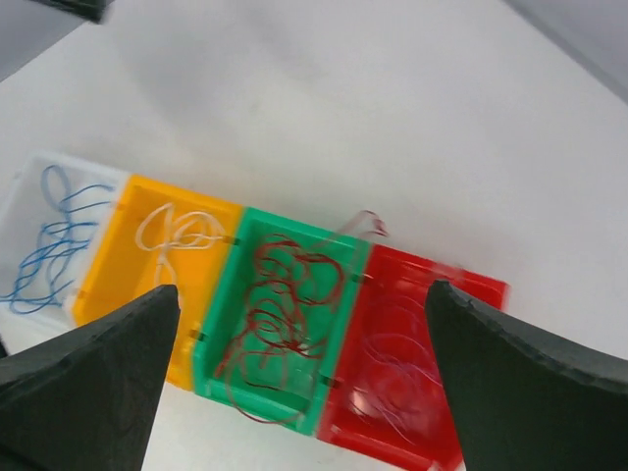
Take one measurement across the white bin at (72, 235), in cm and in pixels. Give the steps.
Real size: about 18.8 cm
Edge pixels: (14, 315), (72, 157)
Size in pixels = sqrt((72 - 14)^2 + (315 - 157)^2) = 168 px
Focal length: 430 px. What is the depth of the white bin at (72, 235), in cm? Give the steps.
Depth = focal length * real size / size in pixels = 430 * 18.8 / 168 = 48.1 cm
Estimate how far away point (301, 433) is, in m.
0.38
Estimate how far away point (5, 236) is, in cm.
43.7
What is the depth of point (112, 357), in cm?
9.7
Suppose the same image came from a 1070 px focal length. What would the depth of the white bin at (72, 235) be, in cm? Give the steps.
Depth = focal length * real size / size in pixels = 1070 * 18.8 / 168 = 119.7 cm
